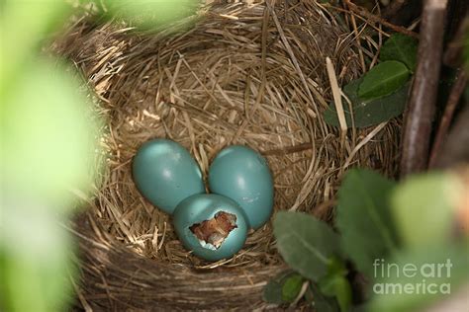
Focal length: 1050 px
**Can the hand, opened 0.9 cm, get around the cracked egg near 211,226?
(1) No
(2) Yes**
1

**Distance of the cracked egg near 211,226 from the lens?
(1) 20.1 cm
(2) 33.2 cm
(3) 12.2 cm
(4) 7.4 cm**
2

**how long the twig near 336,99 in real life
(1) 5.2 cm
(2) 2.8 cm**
2

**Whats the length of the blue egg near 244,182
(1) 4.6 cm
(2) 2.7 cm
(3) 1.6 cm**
2

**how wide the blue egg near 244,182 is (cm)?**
1.7 cm.

